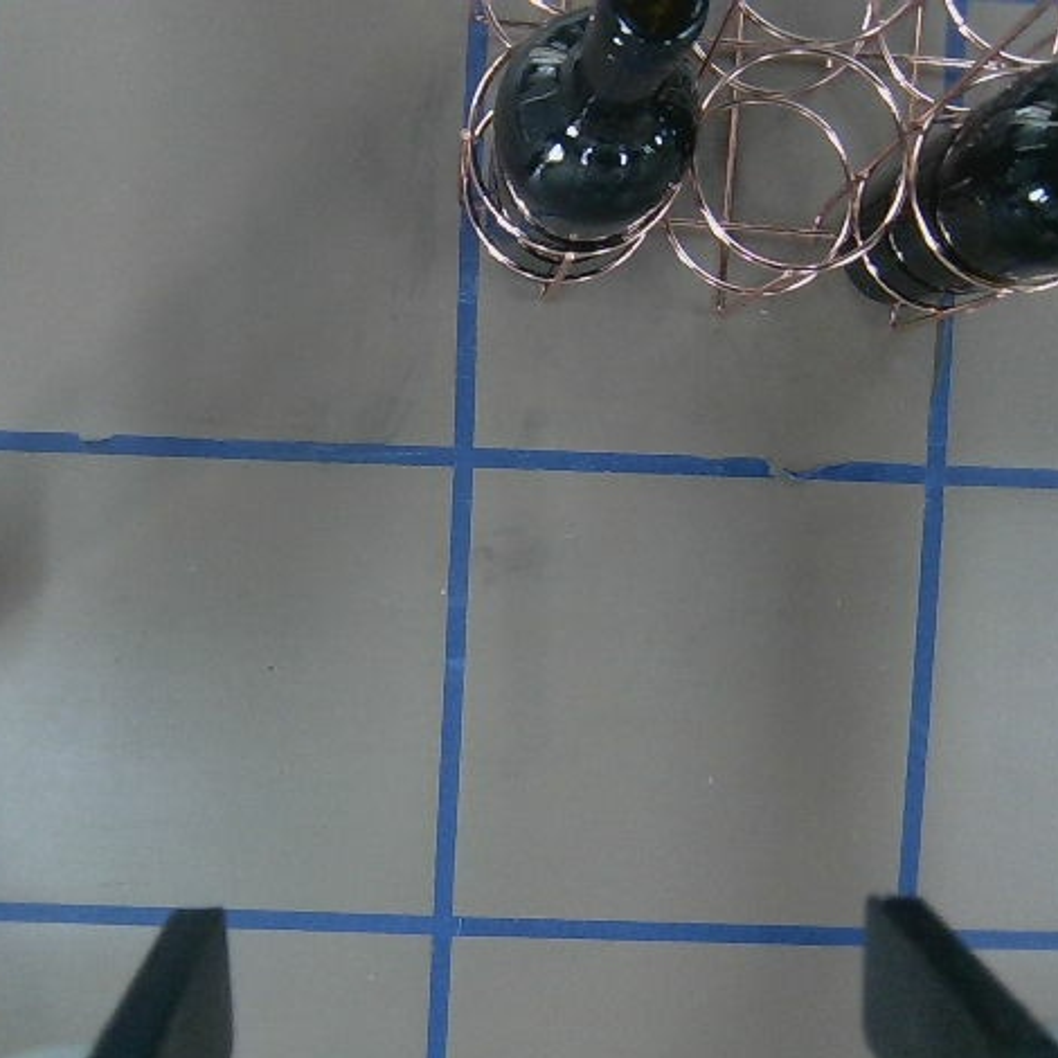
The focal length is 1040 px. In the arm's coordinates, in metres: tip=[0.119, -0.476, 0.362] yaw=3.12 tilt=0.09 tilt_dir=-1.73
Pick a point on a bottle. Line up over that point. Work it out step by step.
Bottle: pixel (1054, 174)
Spot straight below the gripper: (480, 653)
Offset right in the image ≈ 0.188 m
Offset up in the image ≈ 0.175 m
Image right, in the arm's axes = (cos(yaw), sin(yaw)) = (cos(3.12), sin(3.12)) = (-1.000, 0.022)
Image up, in the arm's axes = (-sin(yaw), cos(yaw)) = (-0.022, -1.000)
Move = offset right * image right + offset up * image up = 0.188 * (-1.000, 0.022) + 0.175 * (-0.022, -1.000) = (-0.192, -0.171) m
Target = tip + move = (0.119, -0.476) + (-0.192, -0.171) = (-0.073, -0.647) m
Length of the move = sqrt((-0.192)^2 + (-0.171)^2) = 0.257 m
Lined up to begin with (within 0.02 m)? 0.257 >= 0.02, so no
